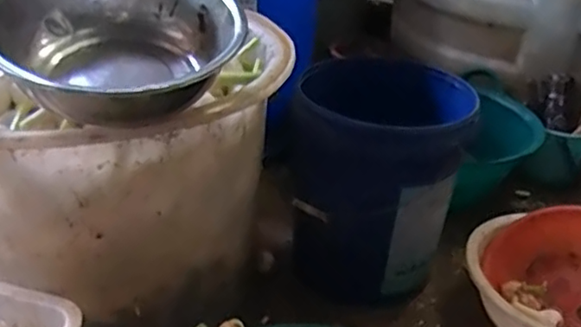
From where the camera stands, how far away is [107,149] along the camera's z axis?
735mm

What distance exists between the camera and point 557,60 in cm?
152.9

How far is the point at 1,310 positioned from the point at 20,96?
0.288 m

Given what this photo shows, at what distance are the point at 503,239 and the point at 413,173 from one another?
30.1 cm

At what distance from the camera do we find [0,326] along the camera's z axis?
28.25 inches

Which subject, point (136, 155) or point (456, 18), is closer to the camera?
point (136, 155)

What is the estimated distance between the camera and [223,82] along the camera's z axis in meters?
0.922

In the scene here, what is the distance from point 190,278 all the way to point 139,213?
15.0 centimetres

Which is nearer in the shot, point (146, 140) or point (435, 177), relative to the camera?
point (146, 140)

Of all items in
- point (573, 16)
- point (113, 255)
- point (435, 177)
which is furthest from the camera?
point (573, 16)

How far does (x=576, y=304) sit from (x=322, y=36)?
122.4 cm

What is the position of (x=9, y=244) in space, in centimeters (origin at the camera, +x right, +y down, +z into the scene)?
(-38.0, 10.9, 82.9)

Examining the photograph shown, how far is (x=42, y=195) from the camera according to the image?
2.514 feet

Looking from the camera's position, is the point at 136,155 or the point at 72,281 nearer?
the point at 136,155

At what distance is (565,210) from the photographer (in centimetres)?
110.3

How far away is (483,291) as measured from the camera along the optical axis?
1006mm

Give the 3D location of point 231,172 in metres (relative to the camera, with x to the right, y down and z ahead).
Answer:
(-0.085, 0.013, 0.879)

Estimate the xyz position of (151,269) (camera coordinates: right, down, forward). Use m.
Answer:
(-0.197, 0.150, 0.870)

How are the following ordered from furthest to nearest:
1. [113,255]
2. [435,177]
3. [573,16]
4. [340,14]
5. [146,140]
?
[340,14] → [573,16] → [435,177] → [113,255] → [146,140]

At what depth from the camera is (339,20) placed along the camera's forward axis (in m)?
2.039

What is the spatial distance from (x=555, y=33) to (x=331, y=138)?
0.829 metres

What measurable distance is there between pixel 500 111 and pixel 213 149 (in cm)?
92.1

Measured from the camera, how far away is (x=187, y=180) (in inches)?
32.70
